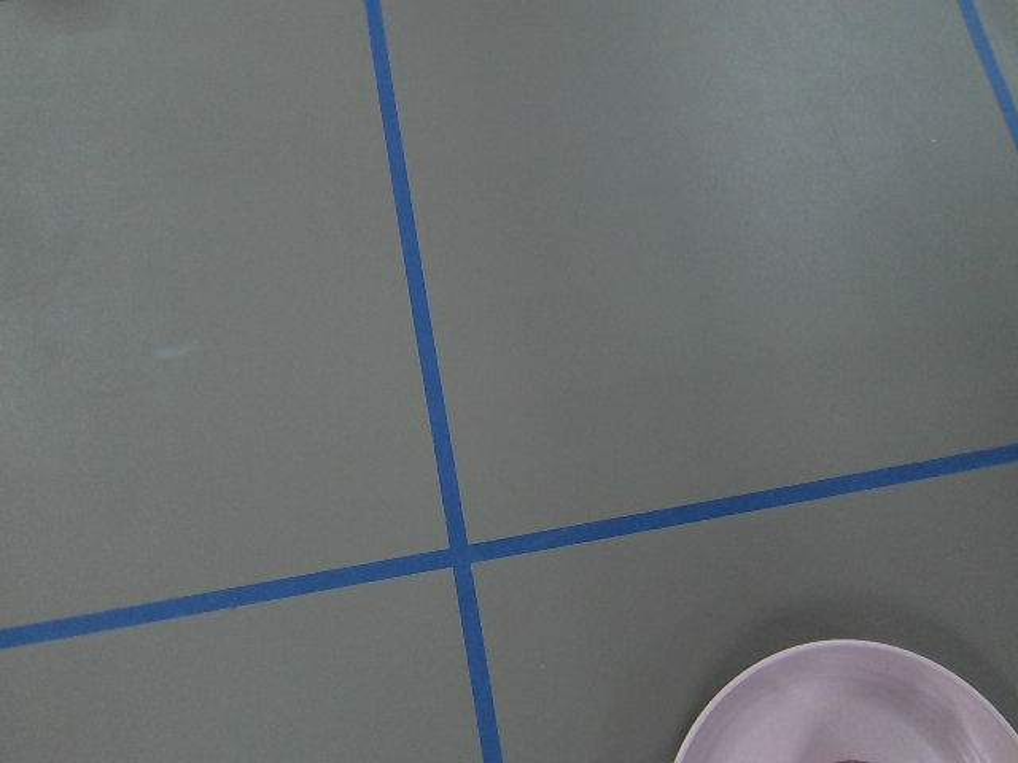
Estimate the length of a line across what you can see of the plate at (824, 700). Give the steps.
True size ≈ 14.1 cm
Opposite edges: (711, 701), (988, 701)
Size in pixels = 988 - 711 = 277 px
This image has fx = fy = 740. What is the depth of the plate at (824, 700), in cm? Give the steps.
Depth = focal length · true size / size in pixels = 740 · 14.1 / 277 = 37.7 cm
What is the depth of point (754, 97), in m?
0.478
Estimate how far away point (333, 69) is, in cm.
47.4
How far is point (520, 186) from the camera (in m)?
0.459
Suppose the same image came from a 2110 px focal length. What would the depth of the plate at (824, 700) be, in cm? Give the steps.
Depth = focal length · true size / size in pixels = 2110 · 14.1 / 277 = 107.4 cm
